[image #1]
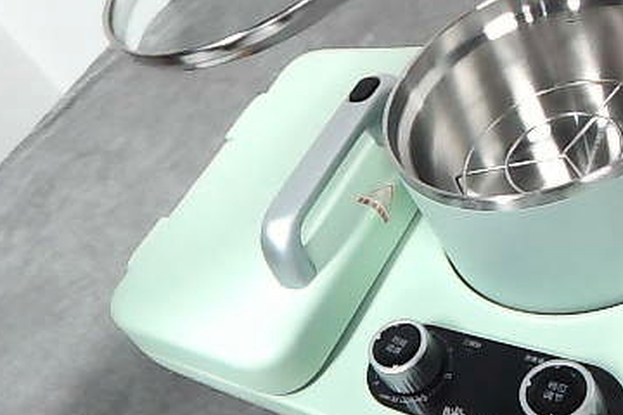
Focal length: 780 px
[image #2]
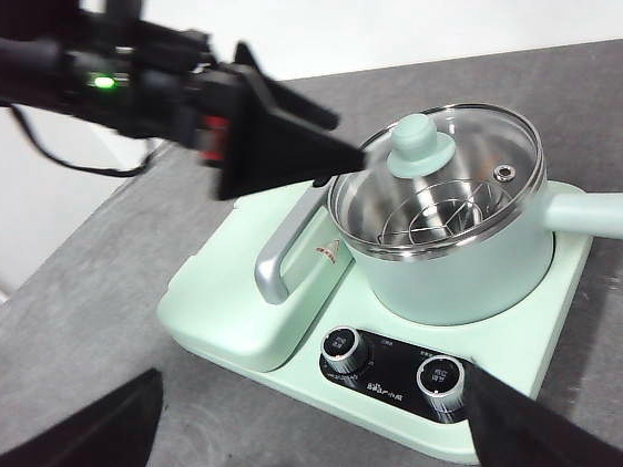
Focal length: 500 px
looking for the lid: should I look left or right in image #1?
left

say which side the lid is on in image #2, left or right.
right

